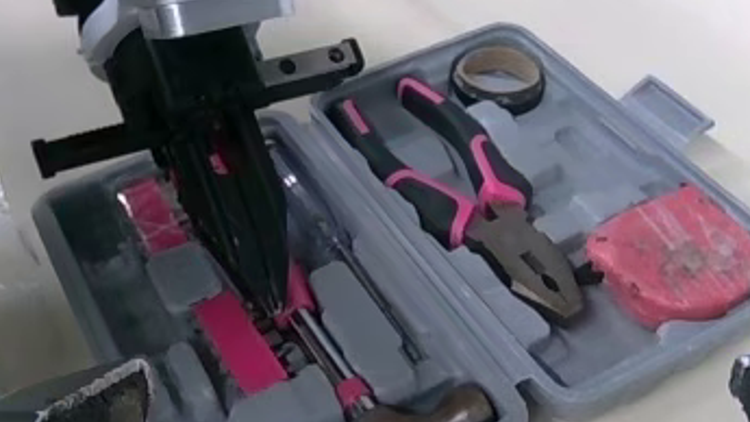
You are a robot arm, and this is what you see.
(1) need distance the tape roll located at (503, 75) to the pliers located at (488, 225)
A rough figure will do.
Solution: 101 millimeters
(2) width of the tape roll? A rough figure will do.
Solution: 43 millimeters
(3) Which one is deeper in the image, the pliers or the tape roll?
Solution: the tape roll
